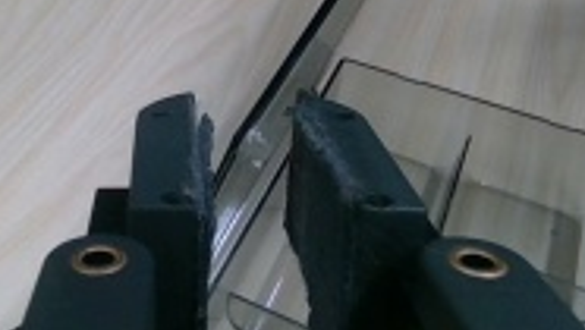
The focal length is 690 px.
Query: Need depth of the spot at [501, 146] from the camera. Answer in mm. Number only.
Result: 315
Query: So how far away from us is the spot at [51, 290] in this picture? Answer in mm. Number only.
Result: 63
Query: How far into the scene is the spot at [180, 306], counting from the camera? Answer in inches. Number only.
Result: 3.0
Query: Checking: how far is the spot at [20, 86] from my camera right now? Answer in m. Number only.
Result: 0.336
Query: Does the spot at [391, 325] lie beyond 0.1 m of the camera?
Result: Nope
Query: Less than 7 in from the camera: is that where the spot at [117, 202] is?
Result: Yep
